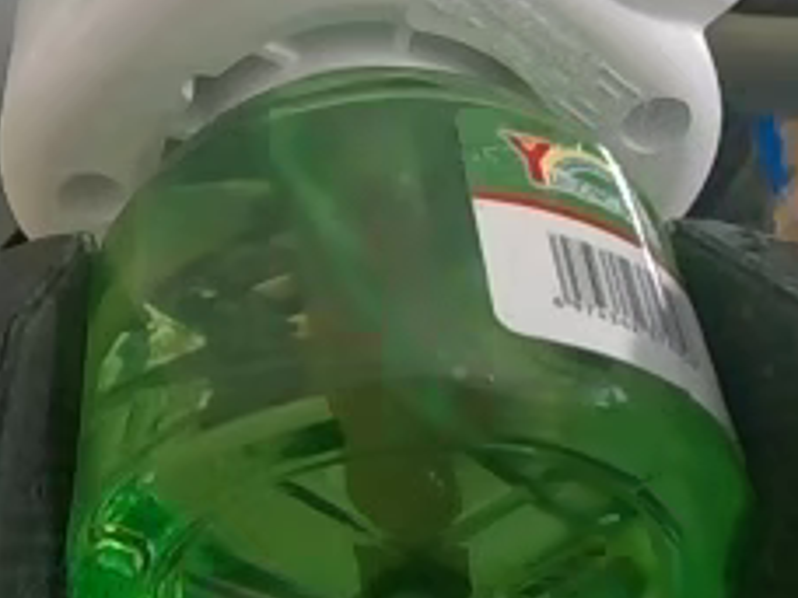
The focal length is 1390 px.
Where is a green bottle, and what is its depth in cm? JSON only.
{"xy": [414, 477], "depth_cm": 7.7}
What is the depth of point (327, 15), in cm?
10.0
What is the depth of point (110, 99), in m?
0.109
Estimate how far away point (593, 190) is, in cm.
8.7
